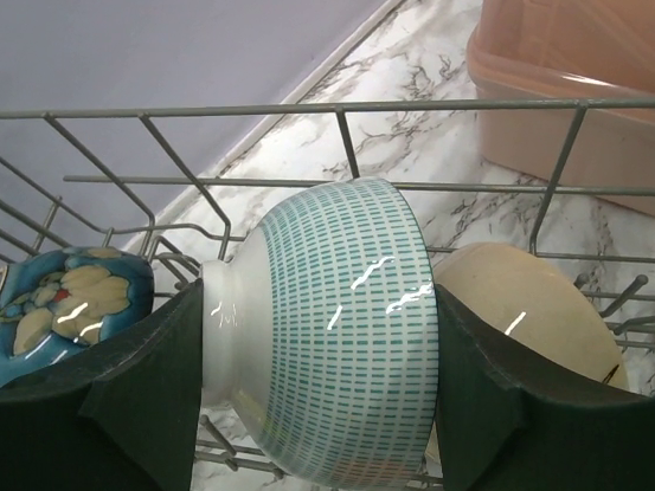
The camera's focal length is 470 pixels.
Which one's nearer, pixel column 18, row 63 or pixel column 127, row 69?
Pixel column 18, row 63.

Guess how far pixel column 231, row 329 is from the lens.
13 centimetres.

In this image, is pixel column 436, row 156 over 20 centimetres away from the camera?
Yes.

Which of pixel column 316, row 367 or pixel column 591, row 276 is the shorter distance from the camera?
Pixel column 316, row 367.

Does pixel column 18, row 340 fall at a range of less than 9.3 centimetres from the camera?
No.

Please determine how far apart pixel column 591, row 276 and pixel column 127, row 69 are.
37 centimetres.

